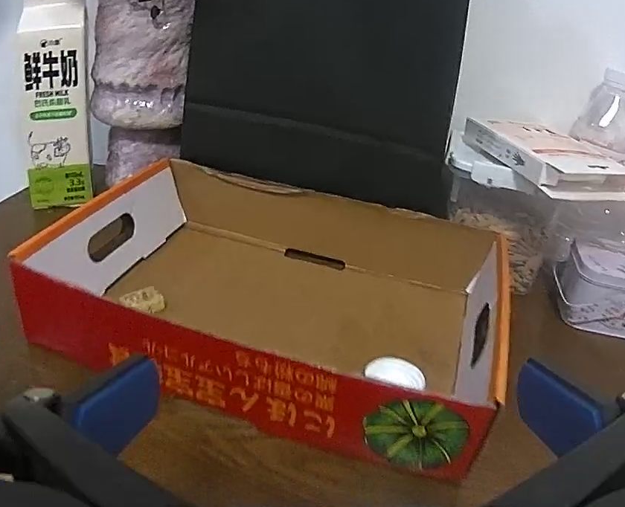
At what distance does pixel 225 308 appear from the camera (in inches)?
17.64

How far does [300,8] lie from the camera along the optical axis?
447 mm

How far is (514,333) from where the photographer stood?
1.483 ft

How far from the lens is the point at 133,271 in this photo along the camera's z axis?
47.3cm

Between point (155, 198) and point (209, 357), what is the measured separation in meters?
0.244

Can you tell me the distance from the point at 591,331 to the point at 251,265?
32.2cm

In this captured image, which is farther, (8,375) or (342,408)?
(8,375)

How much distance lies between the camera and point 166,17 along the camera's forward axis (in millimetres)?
486

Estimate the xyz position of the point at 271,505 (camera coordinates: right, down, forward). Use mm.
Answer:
(-24, 141, 285)

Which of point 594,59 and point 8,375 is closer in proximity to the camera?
point 8,375

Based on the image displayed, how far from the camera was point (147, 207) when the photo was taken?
0.498 metres

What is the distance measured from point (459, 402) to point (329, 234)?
0.862 ft

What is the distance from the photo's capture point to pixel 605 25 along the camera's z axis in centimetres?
46.2

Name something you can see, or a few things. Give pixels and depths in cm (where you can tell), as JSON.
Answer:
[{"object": "small tan block", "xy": [142, 298]}, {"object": "clear container", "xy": [510, 215]}, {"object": "tin", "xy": [617, 300], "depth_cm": 44.1}, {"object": "white bottle cap", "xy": [393, 373]}]

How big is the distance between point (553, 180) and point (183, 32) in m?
0.369

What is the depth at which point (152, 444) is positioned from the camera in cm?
31.4

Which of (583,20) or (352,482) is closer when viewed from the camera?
(352,482)

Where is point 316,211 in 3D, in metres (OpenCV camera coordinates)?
(0.004, -0.038, 0.505)
